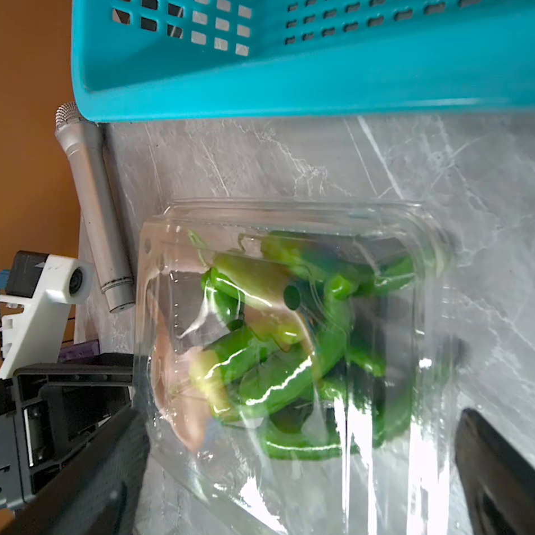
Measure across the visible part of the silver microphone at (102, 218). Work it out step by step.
Actual span ≈ 22.7 cm
Endpoints: (69, 102), (128, 306)
Span in pixels = sqrt((128 - 69)^2 + (306 - 102)^2) = 212 px
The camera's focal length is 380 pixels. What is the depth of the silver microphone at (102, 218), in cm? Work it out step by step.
Distance from the camera = focal length * actual span / span in pixels = 380 * 22.7 / 212 = 40.7 cm
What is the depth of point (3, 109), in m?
0.473
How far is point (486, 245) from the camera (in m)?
0.156
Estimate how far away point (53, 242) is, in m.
0.533
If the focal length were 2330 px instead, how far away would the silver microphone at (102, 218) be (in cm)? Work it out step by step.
Distance from the camera = focal length * actual span / span in pixels = 2330 * 22.7 / 212 = 249.5 cm
